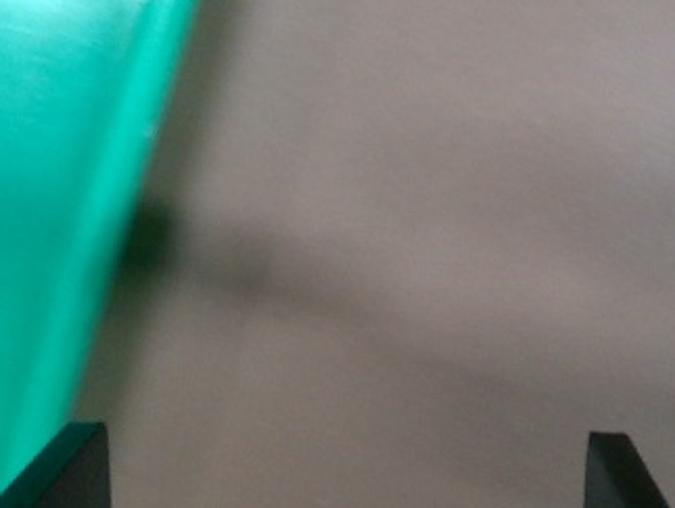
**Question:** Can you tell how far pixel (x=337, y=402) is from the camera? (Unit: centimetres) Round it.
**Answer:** It's 27 centimetres away.

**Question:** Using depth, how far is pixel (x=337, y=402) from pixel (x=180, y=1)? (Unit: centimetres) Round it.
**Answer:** Estimated: 14 centimetres.

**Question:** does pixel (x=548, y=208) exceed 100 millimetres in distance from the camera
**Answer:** Yes.

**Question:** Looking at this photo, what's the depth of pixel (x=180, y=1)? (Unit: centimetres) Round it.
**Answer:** The depth is 22 centimetres.

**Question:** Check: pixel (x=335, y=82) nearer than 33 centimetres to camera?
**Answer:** Yes.

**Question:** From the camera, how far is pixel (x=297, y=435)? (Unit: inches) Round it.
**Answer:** About 11 inches from the camera.

